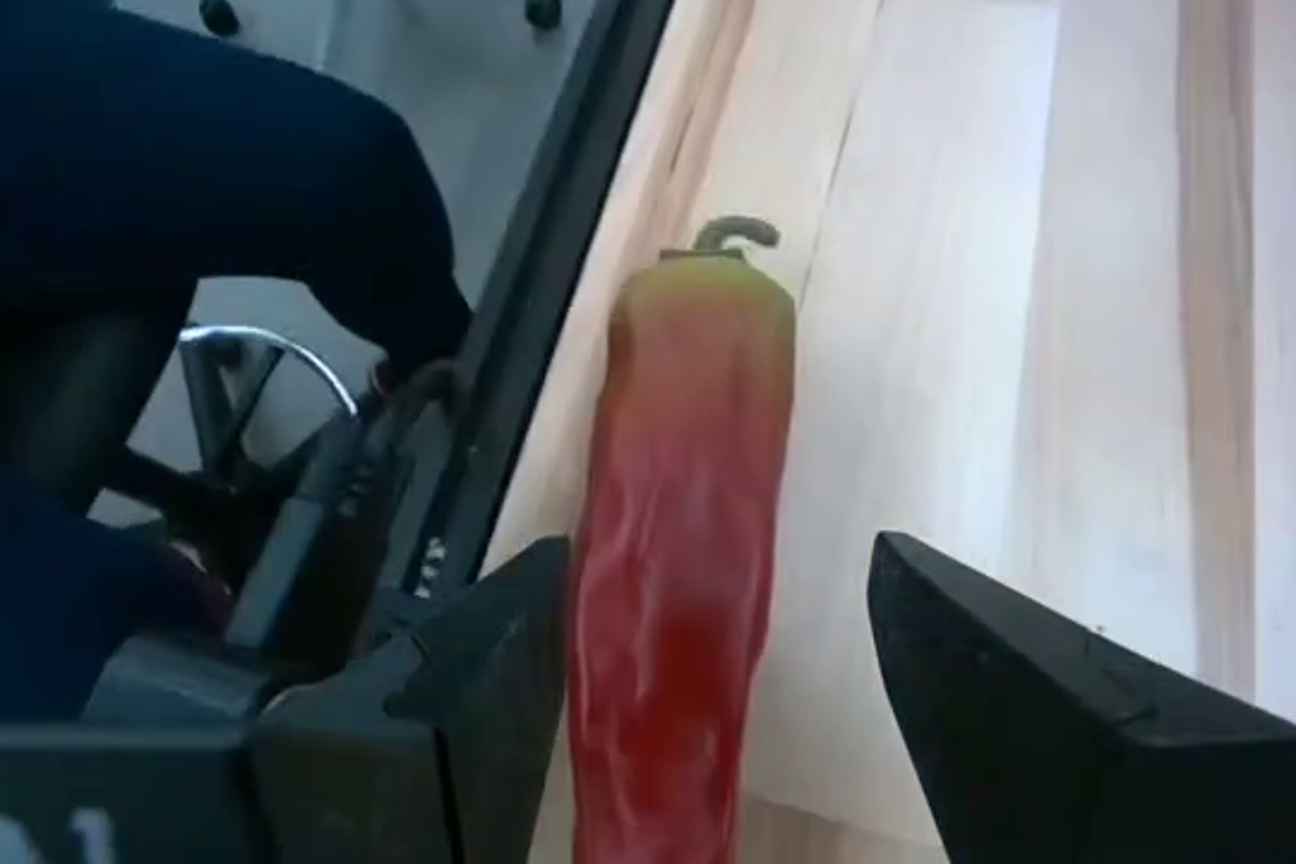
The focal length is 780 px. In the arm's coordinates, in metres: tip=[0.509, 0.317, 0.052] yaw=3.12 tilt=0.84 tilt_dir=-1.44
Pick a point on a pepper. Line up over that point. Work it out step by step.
Pepper: at (678, 565)
Spot straight below the gripper: (729, 595)
Error right in the image ≈ -0.008 m
Error up in the image ≈ 0.004 m
Image right, in the arm's axes = (cos(yaw), sin(yaw)) = (cos(3.12), sin(3.12)) = (-1.000, 0.022)
Image up, in the arm's axes = (-sin(yaw), cos(yaw)) = (-0.022, -1.000)
Move = error right × image right + error up × image up = -0.008 × (-1.000, 0.022) + 0.004 × (-0.022, -1.000) = (0.008, -0.004) m
Target = tip + move = (0.509, 0.317) + (0.008, -0.004) = (0.517, 0.313) m
Distance to move = √(0.008² + (-0.004)²) = 0.009 m
Lined up already (within 0.02 m)? 0.009 < 0.02, so yes
